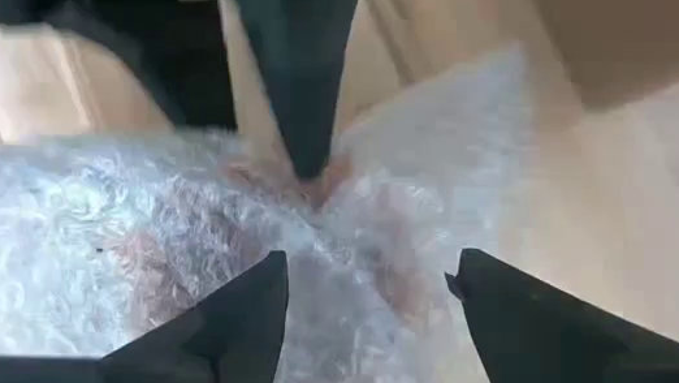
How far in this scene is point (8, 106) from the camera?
237mm

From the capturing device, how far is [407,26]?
25.2 cm

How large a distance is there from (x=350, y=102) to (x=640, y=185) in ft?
0.57

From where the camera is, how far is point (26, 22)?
0.15 meters

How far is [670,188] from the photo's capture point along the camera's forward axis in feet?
0.80

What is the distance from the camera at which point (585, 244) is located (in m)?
0.24

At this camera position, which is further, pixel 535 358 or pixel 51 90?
pixel 51 90

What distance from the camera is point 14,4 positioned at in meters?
0.15

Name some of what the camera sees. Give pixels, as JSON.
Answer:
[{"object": "wrap", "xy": [151, 244]}]

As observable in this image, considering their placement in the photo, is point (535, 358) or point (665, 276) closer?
point (535, 358)

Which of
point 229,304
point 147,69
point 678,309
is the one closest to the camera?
point 229,304

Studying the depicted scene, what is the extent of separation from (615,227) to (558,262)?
40mm

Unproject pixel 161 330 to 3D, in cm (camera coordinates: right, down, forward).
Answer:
(-2.7, 2.1, 6.4)

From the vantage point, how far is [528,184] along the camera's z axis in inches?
9.47

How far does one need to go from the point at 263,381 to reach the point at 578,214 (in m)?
0.22

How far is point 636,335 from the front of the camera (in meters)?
0.06

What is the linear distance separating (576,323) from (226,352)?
54 millimetres

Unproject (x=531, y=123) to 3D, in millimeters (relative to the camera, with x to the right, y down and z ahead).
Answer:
(111, -40, 246)
